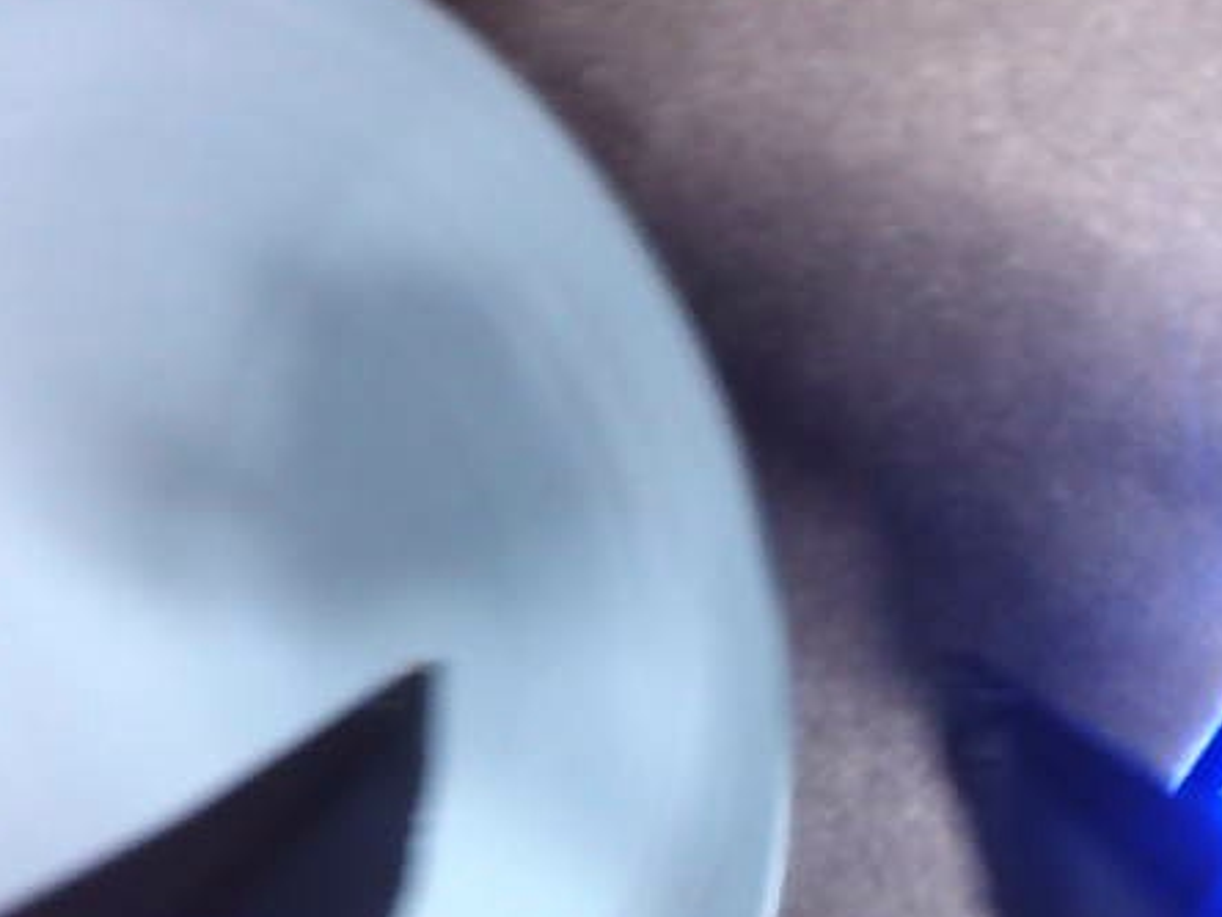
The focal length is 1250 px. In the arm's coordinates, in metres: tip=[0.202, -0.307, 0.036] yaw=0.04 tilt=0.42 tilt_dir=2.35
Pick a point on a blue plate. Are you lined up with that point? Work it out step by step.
Blue plate: pixel (205, 475)
Spot straight below the gripper: (738, 660)
Error right in the picture ≈ -0.074 m
Error up in the picture ≈ 0.022 m
Picture right, in the arm's axes = (cos(yaw), sin(yaw)) = (cos(0.04), sin(0.04)) = (0.999, 0.040)
Picture up, in the arm's axes = (-sin(yaw), cos(yaw)) = (-0.040, 0.999)
Move = error right · picture right + error up · picture up = -0.074 · (0.999, 0.040) + 0.022 · (-0.040, 0.999) = (-0.075, 0.019) m
Goal = tip + move = (0.202, -0.307) + (-0.075, 0.019) = (0.127, -0.288) m
Length of the move = √((-0.075)² + 0.019²) = 0.077 m
Lined up (within 0.02 m)? 0.077 ≥ 0.02, so no
